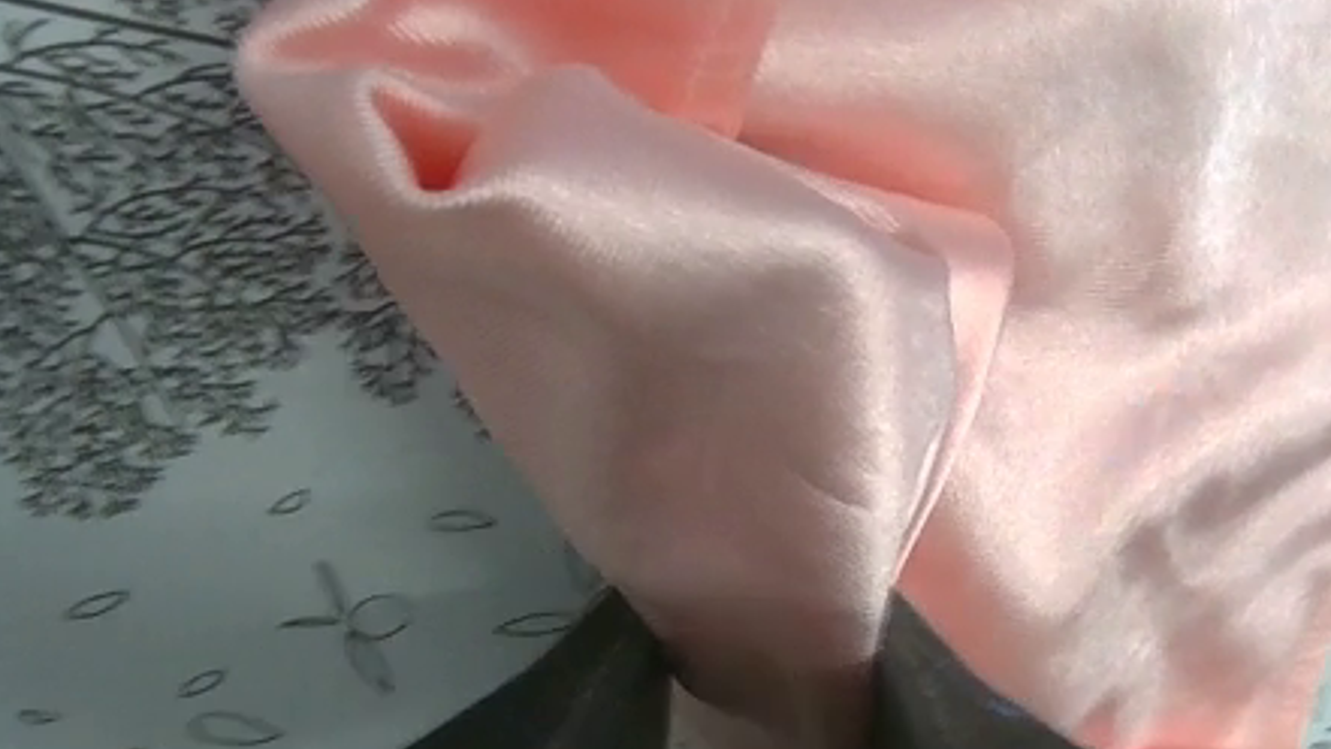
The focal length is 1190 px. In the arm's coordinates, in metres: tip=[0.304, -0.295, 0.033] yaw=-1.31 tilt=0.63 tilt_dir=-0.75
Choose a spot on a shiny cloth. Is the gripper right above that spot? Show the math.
Shiny cloth: pixel (991, 176)
Where the gripper would land: (759, 610)
Offset right in the image ~ 0.039 m
Offset up in the image ~ 0.048 m
Image right, in the arm's axes = (cos(yaw), sin(yaw)) = (cos(-1.31), sin(-1.31)) = (0.258, -0.966)
Image up, in the arm's axes = (-sin(yaw), cos(yaw)) = (0.966, 0.258)
Move = offset right * image right + offset up * image up = 0.039 * (0.258, -0.966) + 0.048 * (0.966, 0.258) = (0.056, -0.025) m
New position = tip + move = (0.304, -0.295) + (0.056, -0.025) = (0.360, -0.320) m
Distance to move = sqrt(0.056**2 + (-0.025)**2) = 0.061 m
Lined up (within 0.02 m)? 0.061 >= 0.02, so no
